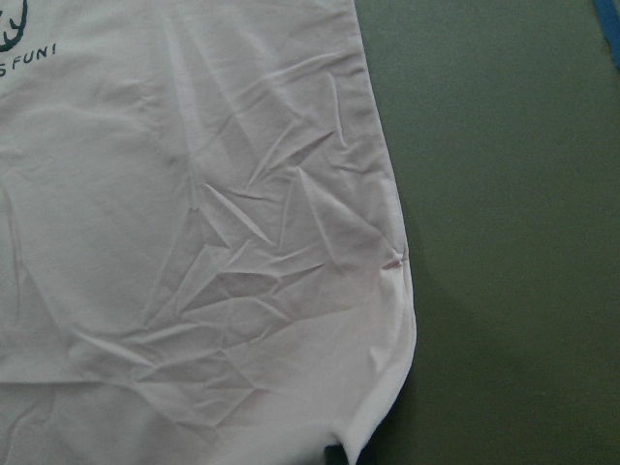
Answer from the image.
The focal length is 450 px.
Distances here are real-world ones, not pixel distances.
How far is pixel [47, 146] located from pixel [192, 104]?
9.9cm

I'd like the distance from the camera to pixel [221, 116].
26.5cm

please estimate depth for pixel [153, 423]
25.5cm

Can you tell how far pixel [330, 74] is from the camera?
25.6cm

